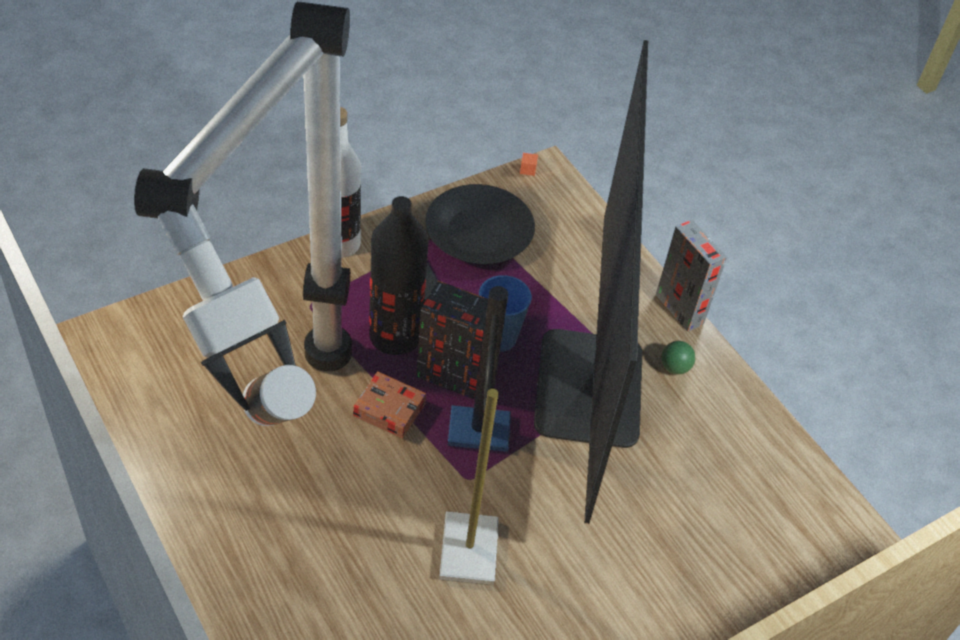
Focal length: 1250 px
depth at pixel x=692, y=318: 7 feet
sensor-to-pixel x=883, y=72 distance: 12 feet
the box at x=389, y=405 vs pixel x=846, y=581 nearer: pixel x=846, y=581
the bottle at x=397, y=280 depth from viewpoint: 6 feet
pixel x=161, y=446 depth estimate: 6 feet
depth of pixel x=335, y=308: 6 feet
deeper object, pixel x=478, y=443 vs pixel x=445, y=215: pixel x=445, y=215
